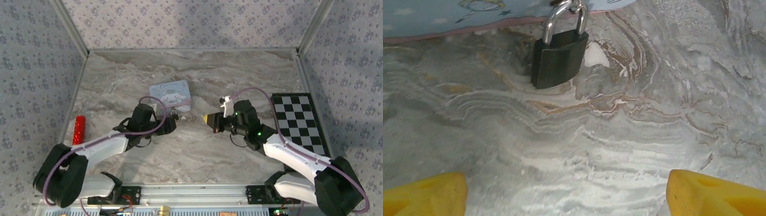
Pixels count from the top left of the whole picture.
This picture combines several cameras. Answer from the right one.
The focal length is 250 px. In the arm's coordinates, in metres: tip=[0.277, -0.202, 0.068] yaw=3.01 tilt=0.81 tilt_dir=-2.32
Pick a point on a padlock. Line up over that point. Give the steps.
Padlock: at (559, 57)
Spot straight below the gripper: (514, 169)
Offset right in the picture ≈ 0.012 m
Offset up in the picture ≈ 0.058 m
Picture right, in the arm's axes = (cos(yaw), sin(yaw)) = (cos(3.01), sin(3.01)) = (-0.991, 0.131)
Picture up, in the arm's axes = (-sin(yaw), cos(yaw)) = (-0.131, -0.991)
Move = offset right * picture right + offset up * picture up = 0.012 * (-0.991, 0.131) + 0.058 * (-0.131, -0.991) = (-0.019, -0.056) m
Target = tip + move = (0.277, -0.202) + (-0.019, -0.056) = (0.258, -0.258) m
Distance to move = sqrt((-0.019)^2 + (-0.056)^2) = 0.059 m
Lined up before the move (within 0.02 m)? 0.059 >= 0.02, so no
